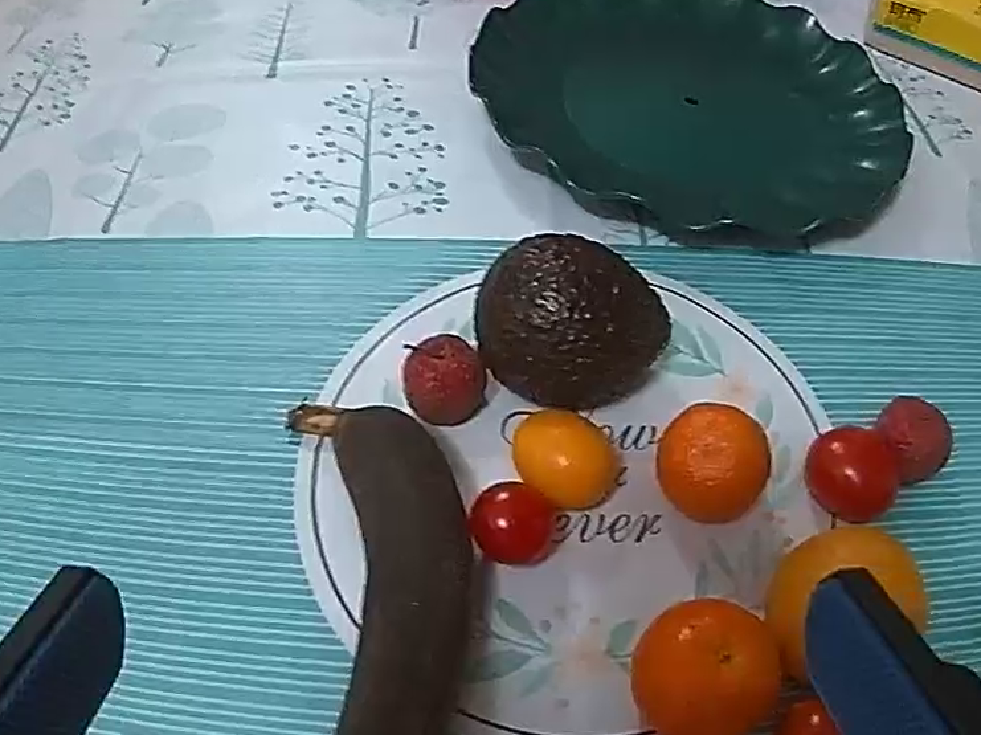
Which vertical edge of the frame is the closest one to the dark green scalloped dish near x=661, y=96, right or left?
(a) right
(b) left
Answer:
(a)
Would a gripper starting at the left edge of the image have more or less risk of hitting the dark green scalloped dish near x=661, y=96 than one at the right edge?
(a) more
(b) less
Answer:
(b)
